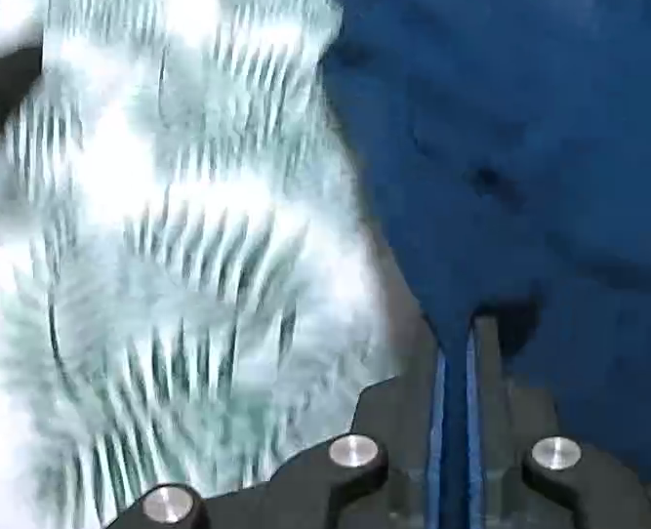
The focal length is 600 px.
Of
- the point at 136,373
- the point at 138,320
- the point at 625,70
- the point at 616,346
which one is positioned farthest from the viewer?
the point at 625,70

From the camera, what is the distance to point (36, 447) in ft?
0.655

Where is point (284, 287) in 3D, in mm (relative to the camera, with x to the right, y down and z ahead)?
(-18, 10, 258)

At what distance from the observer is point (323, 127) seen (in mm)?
363

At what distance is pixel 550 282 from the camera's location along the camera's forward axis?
22.1cm

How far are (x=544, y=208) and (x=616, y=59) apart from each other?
15.9 cm

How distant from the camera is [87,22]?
1.602 feet

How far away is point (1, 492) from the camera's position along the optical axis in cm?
18.8

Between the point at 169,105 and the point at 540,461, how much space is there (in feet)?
1.196

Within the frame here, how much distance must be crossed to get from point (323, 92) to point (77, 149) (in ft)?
0.541

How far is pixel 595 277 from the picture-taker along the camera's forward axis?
0.221 meters

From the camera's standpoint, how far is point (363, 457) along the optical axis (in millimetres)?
80

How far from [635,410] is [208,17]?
0.444m

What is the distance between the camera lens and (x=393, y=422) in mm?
90

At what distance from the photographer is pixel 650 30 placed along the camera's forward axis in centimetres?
36.1

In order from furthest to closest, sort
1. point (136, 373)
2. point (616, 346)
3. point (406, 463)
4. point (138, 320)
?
1. point (138, 320)
2. point (136, 373)
3. point (616, 346)
4. point (406, 463)

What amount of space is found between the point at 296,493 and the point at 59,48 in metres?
0.493

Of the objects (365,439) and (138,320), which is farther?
(138,320)

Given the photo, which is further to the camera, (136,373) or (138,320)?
(138,320)

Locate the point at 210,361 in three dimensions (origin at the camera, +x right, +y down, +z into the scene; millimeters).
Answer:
(-45, 37, 225)

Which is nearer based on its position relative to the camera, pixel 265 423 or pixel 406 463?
pixel 406 463

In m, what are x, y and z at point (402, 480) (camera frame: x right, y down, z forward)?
(0.009, 0.030, 0.078)

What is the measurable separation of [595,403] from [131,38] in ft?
1.427
